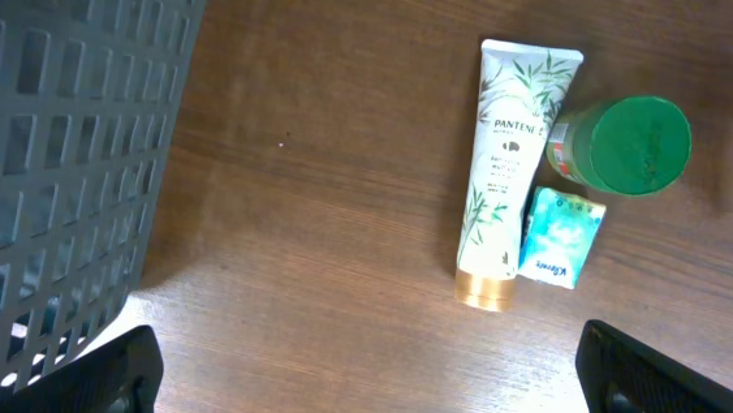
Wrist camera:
How much distance separates the camera from the point at (274,334) (centimetres)?

By my estimate, the point at (274,334) is 39.9 centimeters from the camera.

How far does the camera sit from the point at (245,360) (centimetres)?

Seen from the camera, the point at (245,360) lies at a depth of 40.5 centimeters.

Tell me which of the point at (38,285) and the point at (382,155) sits nearer to the lens.

Looking at the point at (38,285) and the point at (382,155), what sits nearer the lens is the point at (38,285).

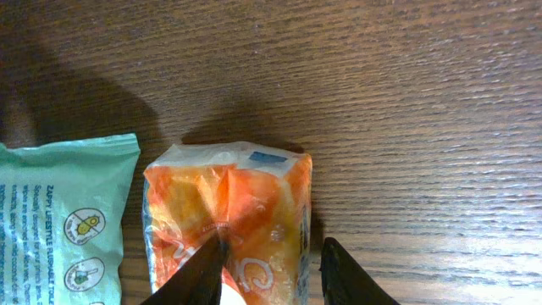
How much distance separates the camera from the point at (37,36) (centimetres)?

By my estimate, the point at (37,36) is 10.7 centimeters from the camera.

How far does the camera sit from the point at (370,72) (centimetres)?

Seen from the camera, the point at (370,72) lies at a depth of 8.4 centimeters.

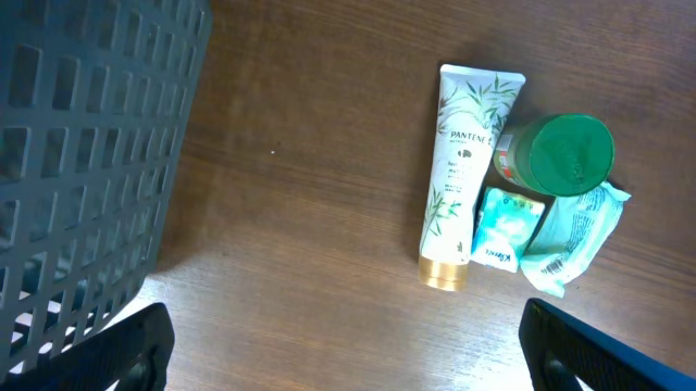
How much distance separates the camera from the point at (53,52) (centimetres)?

By my estimate, the point at (53,52) is 16.2 centimeters from the camera.

How far does the camera sit from the point at (586,100) (centimetres)?

Seen from the camera, the point at (586,100) lies at a depth of 34.5 centimeters.

